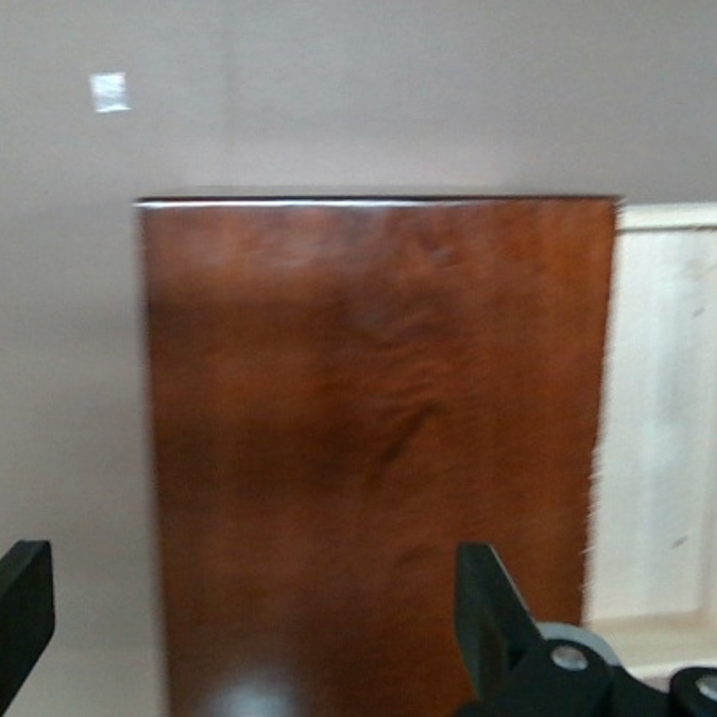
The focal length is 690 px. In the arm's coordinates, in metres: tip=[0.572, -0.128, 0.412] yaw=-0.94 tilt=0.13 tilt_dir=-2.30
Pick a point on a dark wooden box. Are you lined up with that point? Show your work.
Dark wooden box: at (380, 437)
Going straight down, the gripper lands at: (268, 335)
Gap right in the image ~ 0.060 m
Gap up in the image ~ -0.060 m
Image right, in the arm's axes = (cos(yaw), sin(yaw)) = (cos(-0.94), sin(-0.94)) = (0.590, -0.808)
Image up, in the arm's axes = (-sin(yaw), cos(yaw)) = (0.808, 0.590)
Move = gap right * image right + gap up * image up = 0.060 * (0.590, -0.808) + (-0.060) * (0.808, 0.590) = (-0.013, -0.084) m
Target = tip + move = (0.572, -0.128) + (-0.013, -0.084) = (0.559, -0.212) m
Length of the move = sqrt((-0.013)**2 + (-0.084)**2) = 0.085 m
Lined up (within 0.02 m)? 0.085 >= 0.02, so no
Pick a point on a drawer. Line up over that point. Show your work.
Drawer: at (693, 417)
Going straight down, the gripper lands at: (268, 335)
Gap right in the image ~ 0.300 m
Gap up in the image ~ -0.096 m
Image right, in the arm's axes = (cos(yaw), sin(yaw)) = (cos(-0.94), sin(-0.94)) = (0.590, -0.808)
Image up, in the arm's axes = (-sin(yaw), cos(yaw)) = (0.808, 0.590)
Move = gap right * image right + gap up * image up = 0.300 * (0.590, -0.808) + (-0.096) * (0.808, 0.590) = (0.099, -0.299) m
Target = tip + move = (0.572, -0.128) + (0.099, -0.299) = (0.671, -0.427) m
Length of the move = sqrt(0.099**2 + (-0.299)**2) = 0.315 m
Lined up before moving (within 0.02 m)? 0.315 >= 0.02, so no
